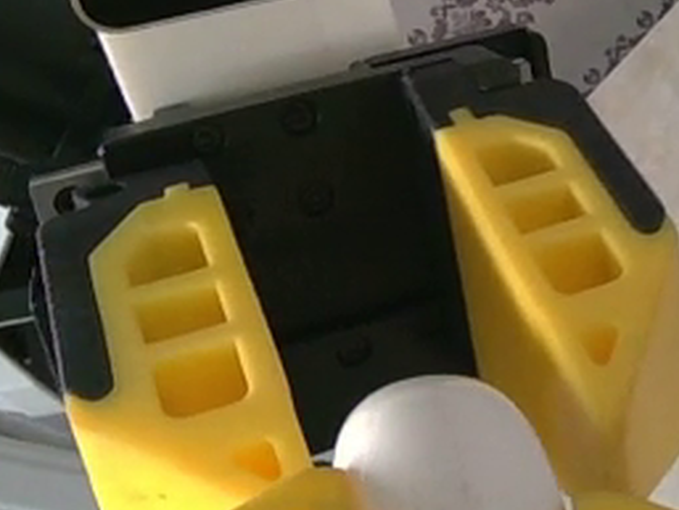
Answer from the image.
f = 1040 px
**Question:** Depth estimate for pixel [513, 339], please.
**Answer:** 145 mm

**Question:** Depth estimate for pixel [622, 260], please.
**Answer:** 137 mm

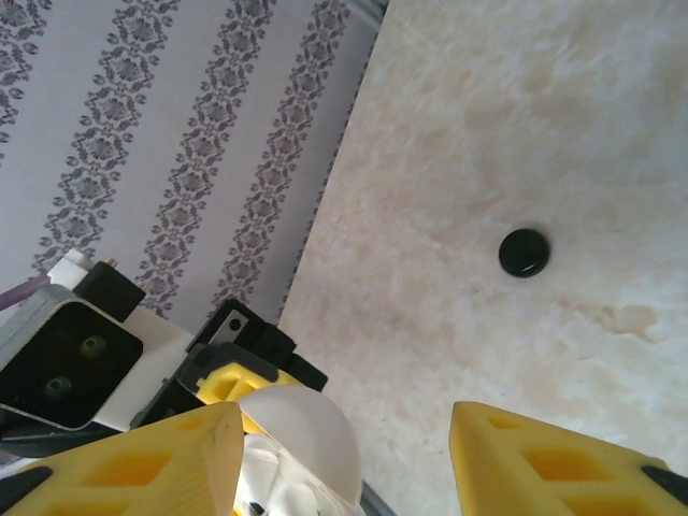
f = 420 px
**Question:** Depth estimate for pixel [343, 352], please.
**Answer:** 599 mm

**Question:** Depth estimate for pixel [112, 417], please.
**Answer:** 183 mm

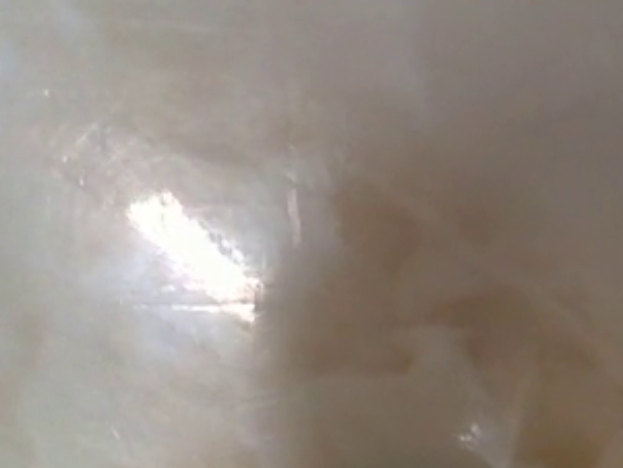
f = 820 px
**Question:** Depth estimate for pixel [261, 276], please.
**Answer:** 82 mm

**Question:** Depth estimate for pixel [485, 9], please.
**Answer:** 66 mm

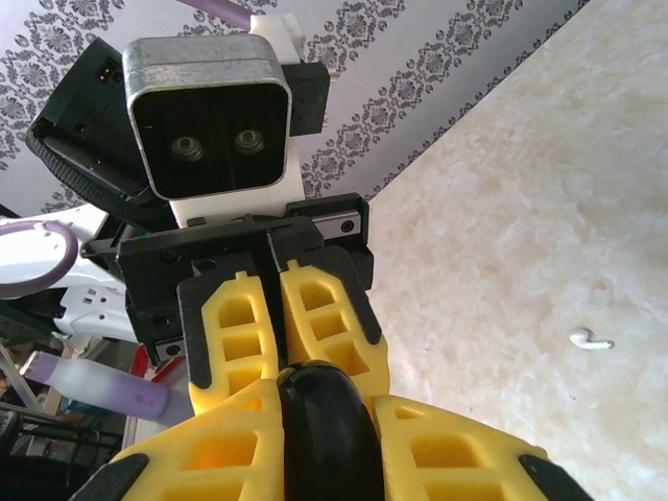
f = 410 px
**Question:** Depth estimate for pixel [641, 306], please.
**Answer:** 357 mm

**Question:** Depth estimate for pixel [255, 263], please.
**Answer:** 151 mm

